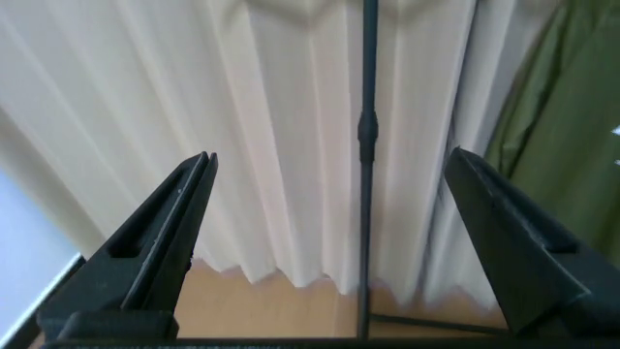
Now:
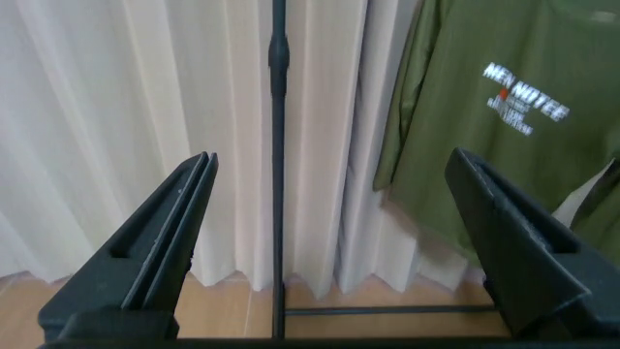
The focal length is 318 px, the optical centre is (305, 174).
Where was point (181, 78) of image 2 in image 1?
[276, 125]
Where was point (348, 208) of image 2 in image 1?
[436, 234]
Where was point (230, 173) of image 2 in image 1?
[320, 195]
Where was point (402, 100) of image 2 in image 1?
[504, 141]
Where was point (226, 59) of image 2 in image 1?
[316, 102]
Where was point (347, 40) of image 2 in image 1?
[442, 87]
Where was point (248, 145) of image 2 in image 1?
[337, 177]
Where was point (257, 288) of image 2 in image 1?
[343, 292]
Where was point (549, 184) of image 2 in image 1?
out of view
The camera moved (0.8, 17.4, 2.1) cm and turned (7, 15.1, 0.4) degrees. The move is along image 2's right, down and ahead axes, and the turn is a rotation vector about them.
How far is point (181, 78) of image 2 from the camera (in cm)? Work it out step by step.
In image 1: (276, 125)
Lens distortion: small
Corrected for the turn = (276, 125) rotated by (-7, -15.1, -0.4) degrees = (188, 163)
Parallax in y = 163 − 78 = 85 px
Pixels from centre = 163 − 174 = -11 px
Depth = (focal length × move down − pixels from centre × move ahead) / parallax = (318 × 17.4 − (-11) × 2.1) / 85 = (5533.2 − (-23.1)) / 85 = 5556.3 / 85 = 65.4 cm
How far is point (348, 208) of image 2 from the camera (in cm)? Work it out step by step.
In image 1: (436, 234)
Lens distortion: small
Corrected for the turn = (436, 234) rotated by (-7, -15.1, -0.4) degrees = (348, 269)
Parallax in y = 269 − 208 = 61 px
Pixels from centre = 269 − 174 = 95 px
Depth = (focal length × move down − pixels from centre × move ahead) / parallax = (318 × 17.4 − 95 × 2.1) / 61 = (5533.2 − 199.5) / 61 = 5333.7 / 61 = 87.4 cm
